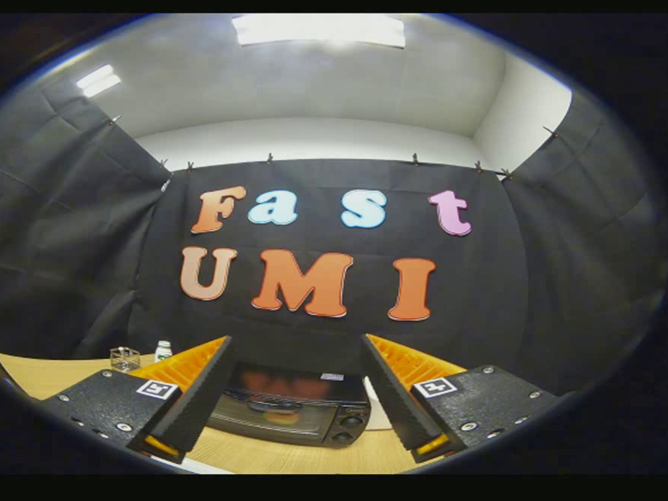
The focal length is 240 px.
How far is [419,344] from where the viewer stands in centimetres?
84.3

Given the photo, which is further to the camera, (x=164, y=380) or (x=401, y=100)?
(x=401, y=100)

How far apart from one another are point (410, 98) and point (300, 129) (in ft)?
3.959

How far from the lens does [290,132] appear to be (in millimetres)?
2064

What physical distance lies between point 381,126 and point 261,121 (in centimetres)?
125.6

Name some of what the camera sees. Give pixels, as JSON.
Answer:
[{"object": "wooden table", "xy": [59, 375]}, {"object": "black toaster oven", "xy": [294, 409]}, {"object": "small clear box", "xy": [125, 358]}, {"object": "green cap", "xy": [163, 349]}]

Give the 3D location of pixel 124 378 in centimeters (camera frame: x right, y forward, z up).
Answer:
(-8.2, 5.5, -6.2)

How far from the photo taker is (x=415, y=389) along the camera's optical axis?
0.076m

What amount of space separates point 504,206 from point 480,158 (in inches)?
61.03

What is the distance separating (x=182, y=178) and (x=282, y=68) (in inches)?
59.17

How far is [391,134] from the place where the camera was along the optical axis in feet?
7.034

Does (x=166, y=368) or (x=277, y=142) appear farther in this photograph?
(x=277, y=142)

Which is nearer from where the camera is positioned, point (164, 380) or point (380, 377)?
point (164, 380)

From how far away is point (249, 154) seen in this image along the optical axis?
6.347 ft

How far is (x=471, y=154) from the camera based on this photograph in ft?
6.981

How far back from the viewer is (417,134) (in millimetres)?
2180

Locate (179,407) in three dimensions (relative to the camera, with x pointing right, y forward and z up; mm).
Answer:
(-52, 54, -66)

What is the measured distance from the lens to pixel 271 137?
2029mm
